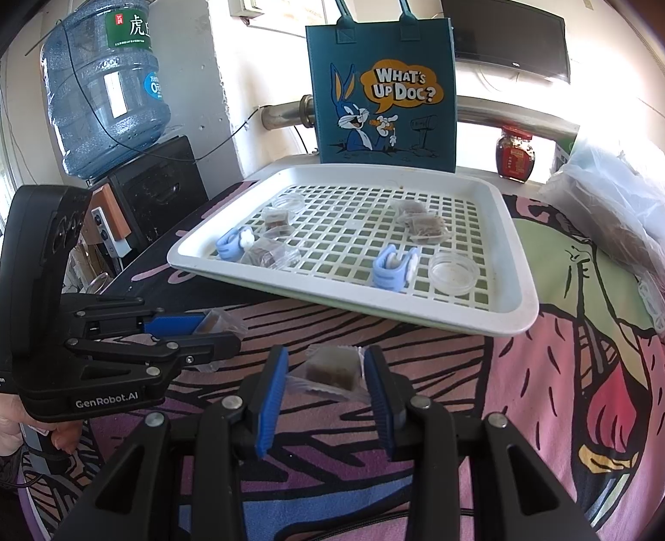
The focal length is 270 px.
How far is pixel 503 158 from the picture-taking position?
38.6cm

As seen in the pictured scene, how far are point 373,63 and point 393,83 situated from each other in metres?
0.053

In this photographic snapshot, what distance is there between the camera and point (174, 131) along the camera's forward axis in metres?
0.495

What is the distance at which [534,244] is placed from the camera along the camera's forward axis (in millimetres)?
233

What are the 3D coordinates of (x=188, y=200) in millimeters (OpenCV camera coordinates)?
(-303, -151, 489)

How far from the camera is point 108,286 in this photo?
26.1 cm

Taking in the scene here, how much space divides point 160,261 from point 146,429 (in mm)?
290

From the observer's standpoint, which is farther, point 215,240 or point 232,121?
point 232,121

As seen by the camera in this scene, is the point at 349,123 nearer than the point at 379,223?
No

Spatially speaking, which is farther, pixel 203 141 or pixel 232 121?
pixel 203 141

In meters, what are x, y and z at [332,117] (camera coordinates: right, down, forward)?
(0.001, -0.282, 0.431)

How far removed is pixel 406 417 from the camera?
0.238 ft

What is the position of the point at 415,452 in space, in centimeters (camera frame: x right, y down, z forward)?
(2.5, 5.4, 6.3)

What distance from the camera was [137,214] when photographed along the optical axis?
368 mm

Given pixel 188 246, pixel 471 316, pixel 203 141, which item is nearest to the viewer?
pixel 471 316

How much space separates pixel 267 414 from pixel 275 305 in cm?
13.5

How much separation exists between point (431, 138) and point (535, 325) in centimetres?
35.5

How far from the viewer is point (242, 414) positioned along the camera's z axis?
0.236ft

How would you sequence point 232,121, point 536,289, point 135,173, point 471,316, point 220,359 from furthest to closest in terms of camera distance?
point 232,121 → point 135,173 → point 536,289 → point 220,359 → point 471,316

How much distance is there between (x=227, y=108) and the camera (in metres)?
0.440

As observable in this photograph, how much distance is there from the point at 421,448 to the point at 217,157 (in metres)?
0.613

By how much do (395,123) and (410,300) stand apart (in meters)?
0.385

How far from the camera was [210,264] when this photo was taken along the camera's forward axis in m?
0.198
